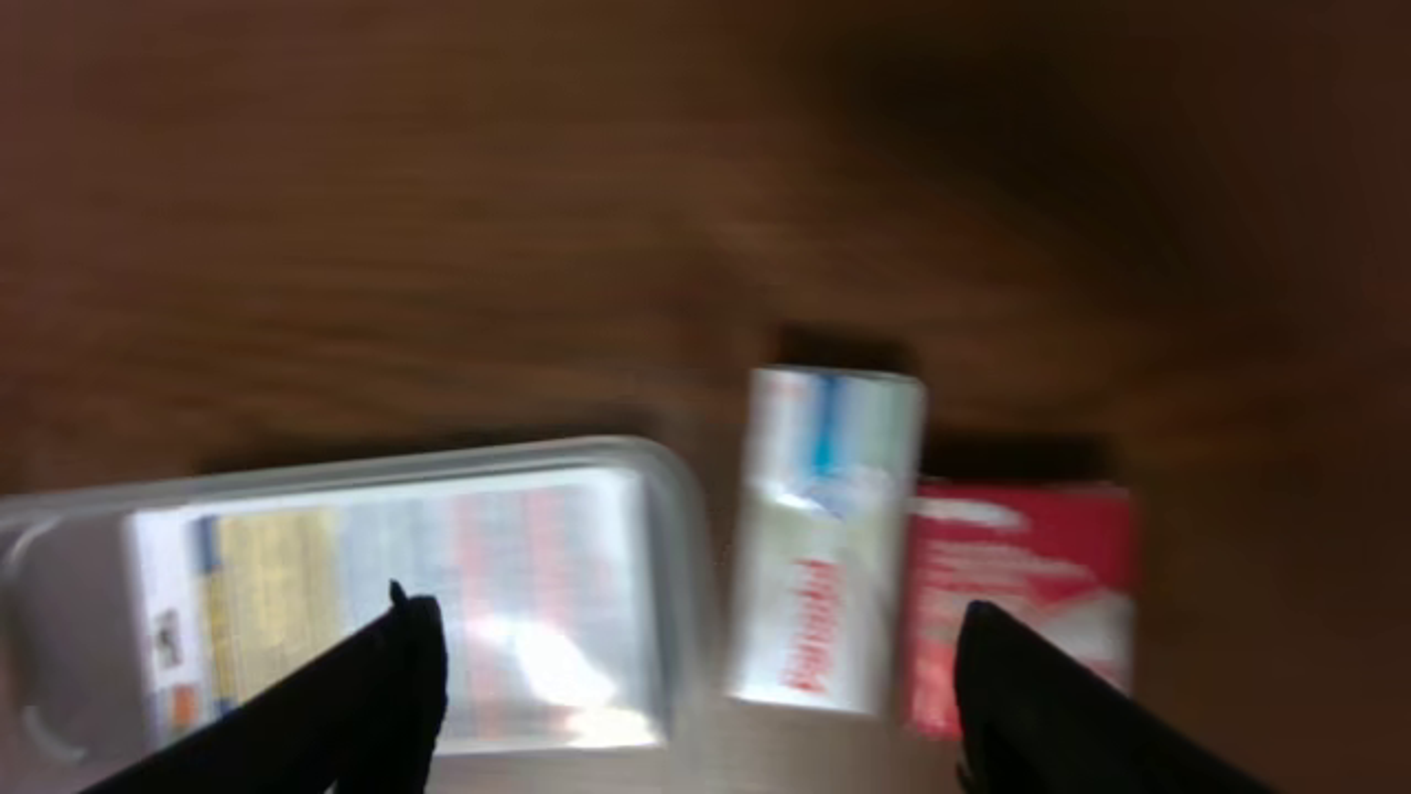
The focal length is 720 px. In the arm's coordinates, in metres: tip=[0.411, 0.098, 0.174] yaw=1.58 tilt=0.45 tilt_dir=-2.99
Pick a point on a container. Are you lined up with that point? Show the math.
Container: pixel (184, 583)
Where the gripper would land: (733, 490)
Gap right in the picture ≈ -0.204 m
Gap up in the picture ≈ -0.034 m
Picture right, in the arm's axes = (cos(yaw), sin(yaw)) = (cos(1.58), sin(1.58)) = (-0.009, 1.000)
Picture up, in the arm's axes = (-sin(yaw), cos(yaw)) = (-1.000, -0.009)
Move = gap right × picture right + gap up × picture up = -0.204 × (-0.009, 1.000) + (-0.034) × (-1.000, -0.009) = (0.036, -0.204) m
Goal = tip + move = (0.411, 0.098) + (0.036, -0.204) = (0.447, -0.106) m
Length of the move = √(0.036² + (-0.204)²) = 0.207 m
Lined up (within 0.02 m)? 0.207 ≥ 0.02, so no
